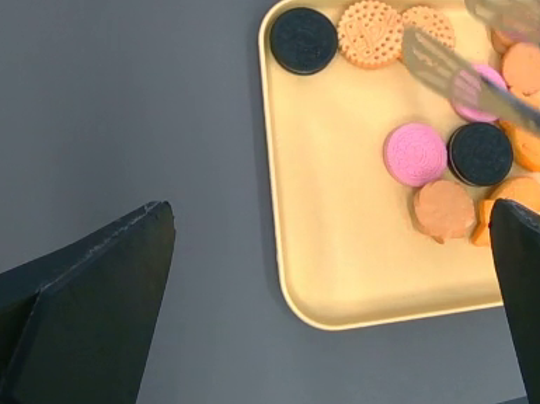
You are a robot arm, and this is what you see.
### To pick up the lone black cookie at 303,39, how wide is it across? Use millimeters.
About 46 mm.

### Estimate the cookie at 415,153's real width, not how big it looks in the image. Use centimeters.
About 4.5 cm.

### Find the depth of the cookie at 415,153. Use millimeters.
About 372 mm.

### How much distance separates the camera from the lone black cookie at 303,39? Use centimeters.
About 36.4 cm.

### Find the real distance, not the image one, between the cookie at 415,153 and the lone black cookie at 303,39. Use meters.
About 0.107 m.

